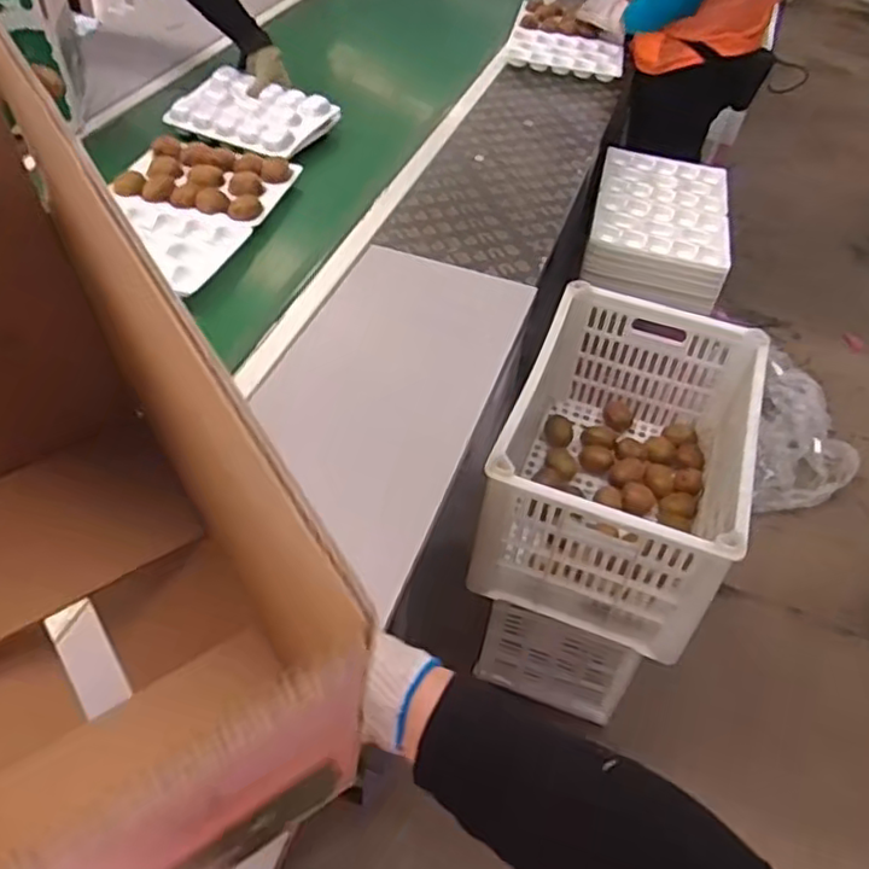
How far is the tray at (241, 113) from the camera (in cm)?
160.2
